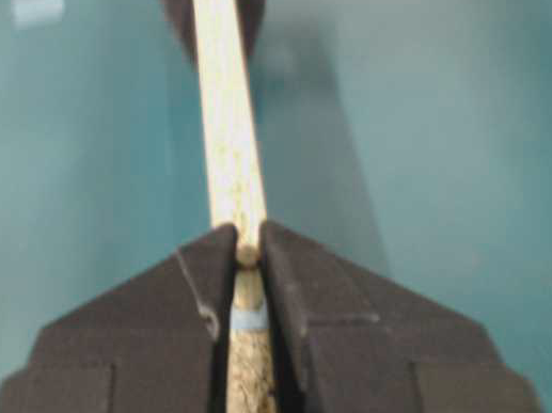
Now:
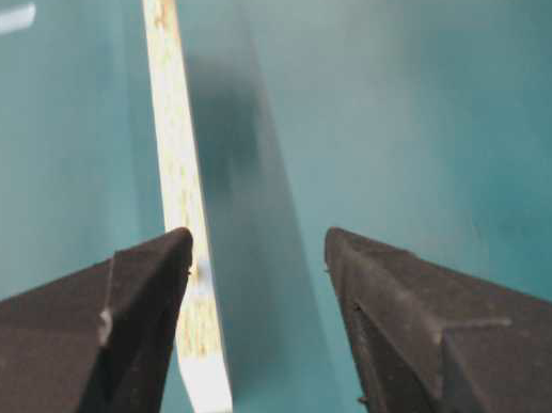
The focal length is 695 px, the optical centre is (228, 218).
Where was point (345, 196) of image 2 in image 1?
[436, 173]
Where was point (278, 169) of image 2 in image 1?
[344, 137]
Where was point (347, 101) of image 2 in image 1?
[432, 54]
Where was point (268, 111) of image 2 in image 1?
[329, 66]
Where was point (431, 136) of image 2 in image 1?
[548, 96]
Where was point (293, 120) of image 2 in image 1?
[361, 76]
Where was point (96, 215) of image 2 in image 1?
[106, 193]
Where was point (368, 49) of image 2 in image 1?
out of view
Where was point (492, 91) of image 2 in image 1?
out of view
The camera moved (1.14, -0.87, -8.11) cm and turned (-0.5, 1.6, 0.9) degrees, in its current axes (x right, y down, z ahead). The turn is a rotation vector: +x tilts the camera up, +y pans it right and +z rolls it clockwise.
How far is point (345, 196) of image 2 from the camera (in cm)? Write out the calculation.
Match in image 1: (436, 173)
Lens distortion: small
With the camera's turn undone = (436, 173) rotated by (0.5, -1.6, -0.9) degrees = (414, 164)
Parallax in x = 414 - 345 = 69 px
Pixels from centre = 414 - 228 = 186 px
Depth = (focal length * move right - pixels from centre * move ahead) / parallax = (695 * 1.14 - 186 * (-8.11)) / 69 = (792.3 - (-1508.46)) / 69 = 2300.76 / 69 = 33.3 cm
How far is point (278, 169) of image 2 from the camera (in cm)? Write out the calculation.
Match in image 1: (344, 137)
Lens distortion: small
With the camera's turn undone = (344, 137) rotated by (0.5, -1.6, -0.9) degrees = (323, 130)
Parallax in x = 323 - 278 = 45 px
Pixels from centre = 323 - 228 = 95 px
Depth = (focal length * move right - pixels from centre * move ahead) / parallax = (695 * 1.14 - 95 * (-8.11)) / 45 = (792.3 - (-770.45)) / 45 = 1562.75 / 45 = 34.7 cm
